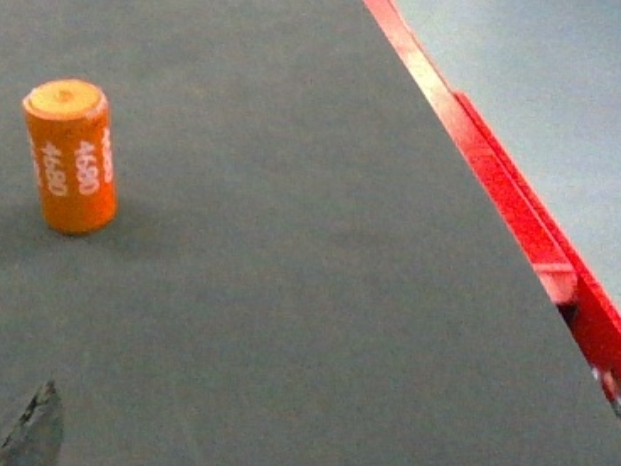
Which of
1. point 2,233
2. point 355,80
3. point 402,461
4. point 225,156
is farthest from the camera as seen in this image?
point 355,80

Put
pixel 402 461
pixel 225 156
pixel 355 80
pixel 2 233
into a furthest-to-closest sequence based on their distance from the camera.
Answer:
pixel 355 80 > pixel 225 156 > pixel 2 233 > pixel 402 461

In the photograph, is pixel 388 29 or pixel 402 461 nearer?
pixel 402 461

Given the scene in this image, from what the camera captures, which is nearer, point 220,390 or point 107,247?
point 220,390

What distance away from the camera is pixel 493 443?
32.0 cm

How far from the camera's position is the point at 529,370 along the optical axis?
35.7 cm

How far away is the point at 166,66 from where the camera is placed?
0.57 metres

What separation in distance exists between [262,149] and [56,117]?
0.578 ft

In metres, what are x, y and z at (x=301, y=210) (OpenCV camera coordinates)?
(-0.007, -0.014, 0.433)

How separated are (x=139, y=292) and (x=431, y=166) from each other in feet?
0.79

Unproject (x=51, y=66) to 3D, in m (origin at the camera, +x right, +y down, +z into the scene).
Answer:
(-0.217, -0.139, 0.546)

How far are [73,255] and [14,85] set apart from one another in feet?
0.72

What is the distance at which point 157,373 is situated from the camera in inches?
12.61

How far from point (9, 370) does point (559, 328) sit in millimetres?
290

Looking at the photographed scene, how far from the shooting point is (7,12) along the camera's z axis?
623 millimetres

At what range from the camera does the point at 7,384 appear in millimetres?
303

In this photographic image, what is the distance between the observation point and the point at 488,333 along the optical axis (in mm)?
372

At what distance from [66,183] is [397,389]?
0.21m

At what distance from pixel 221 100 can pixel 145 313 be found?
9.46 inches

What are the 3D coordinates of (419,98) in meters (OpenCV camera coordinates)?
(0.090, -0.113, 0.578)

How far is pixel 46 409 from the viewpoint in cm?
9.0

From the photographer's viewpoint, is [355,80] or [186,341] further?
[355,80]

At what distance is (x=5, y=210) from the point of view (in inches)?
15.55
